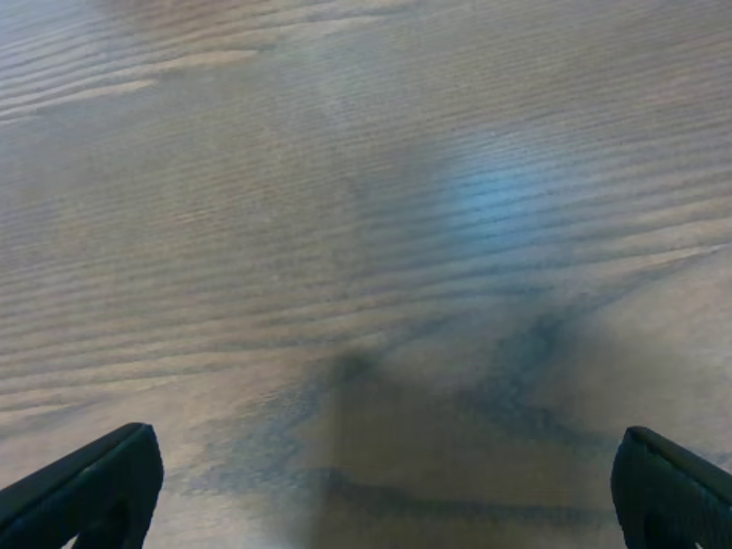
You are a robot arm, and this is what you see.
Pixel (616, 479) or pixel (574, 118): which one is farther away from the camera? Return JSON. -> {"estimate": "pixel (574, 118)"}
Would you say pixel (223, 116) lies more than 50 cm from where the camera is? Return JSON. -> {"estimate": false}
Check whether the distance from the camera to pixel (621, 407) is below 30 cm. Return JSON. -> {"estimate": true}
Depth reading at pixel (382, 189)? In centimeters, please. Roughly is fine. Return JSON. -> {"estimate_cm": 23}
